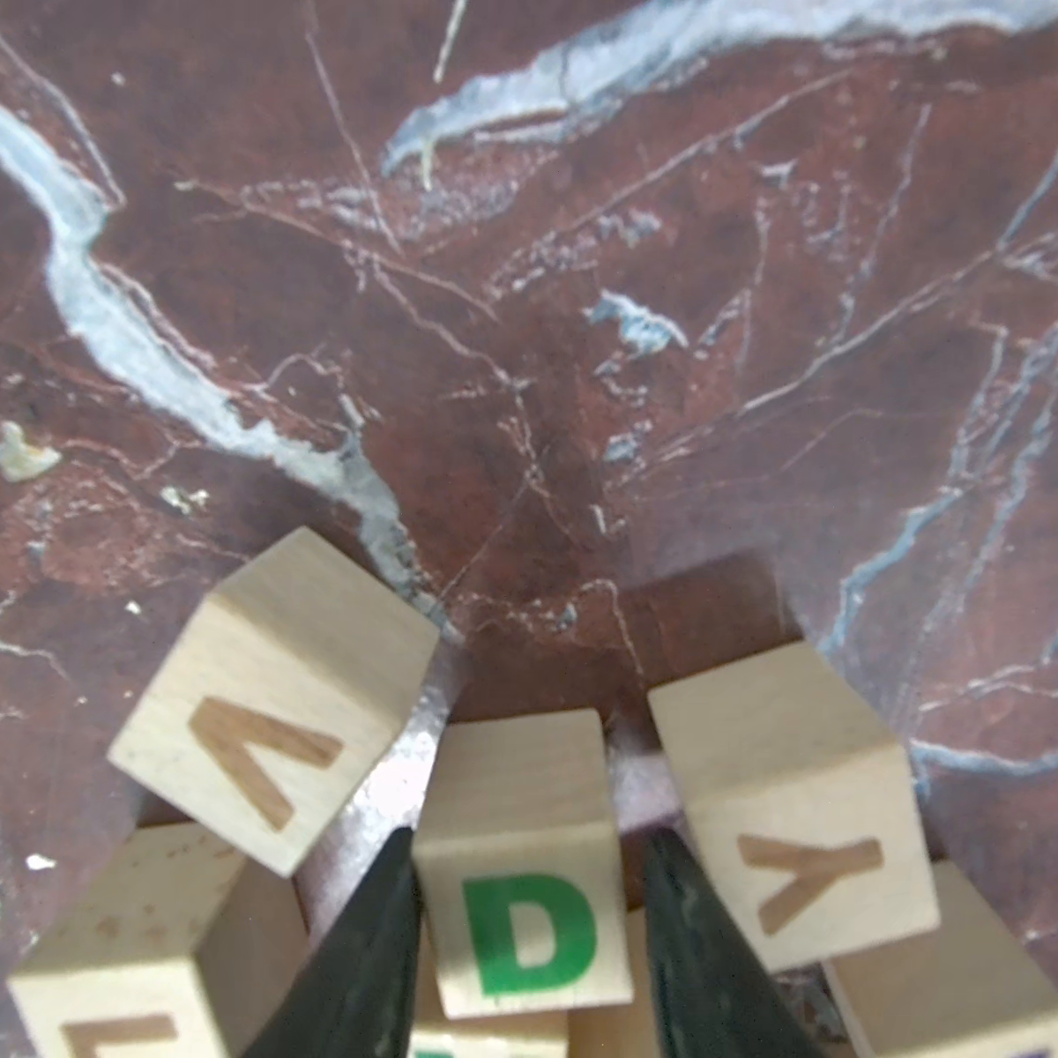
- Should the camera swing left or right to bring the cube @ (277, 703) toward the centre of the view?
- left
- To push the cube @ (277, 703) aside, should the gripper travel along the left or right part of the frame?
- left
